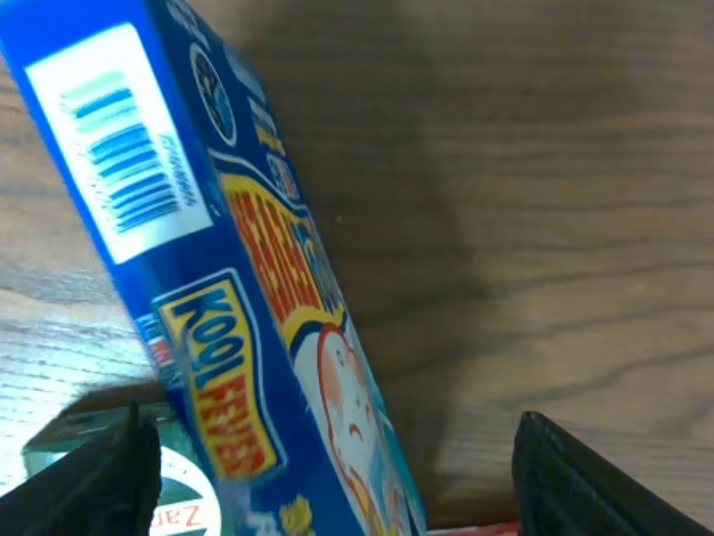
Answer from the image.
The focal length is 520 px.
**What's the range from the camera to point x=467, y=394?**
Its depth is about 19.5 cm.

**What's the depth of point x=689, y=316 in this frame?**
19.9 cm from the camera.

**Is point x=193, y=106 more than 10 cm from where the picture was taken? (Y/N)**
N

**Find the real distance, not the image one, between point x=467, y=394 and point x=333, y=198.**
About 8.8 cm.

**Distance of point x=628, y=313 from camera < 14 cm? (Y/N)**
N

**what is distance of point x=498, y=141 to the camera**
The depth is 18.6 cm.

